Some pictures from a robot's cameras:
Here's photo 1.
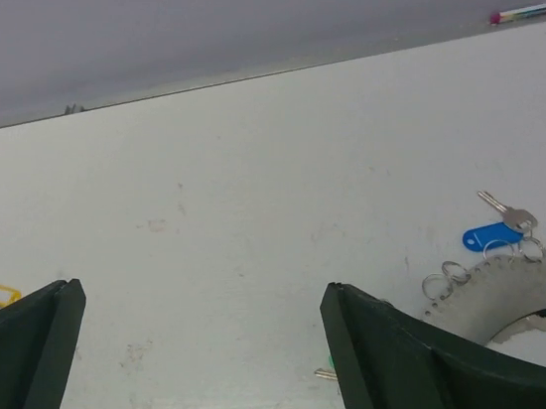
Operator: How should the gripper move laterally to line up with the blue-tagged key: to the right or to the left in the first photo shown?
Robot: right
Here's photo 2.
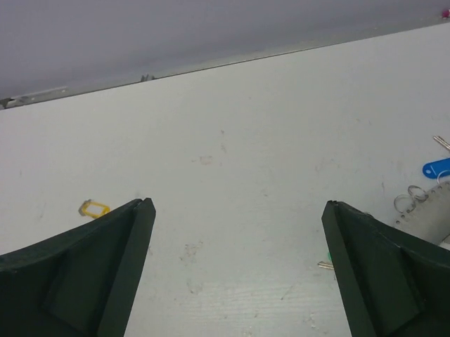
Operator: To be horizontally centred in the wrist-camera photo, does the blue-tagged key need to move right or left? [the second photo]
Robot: left
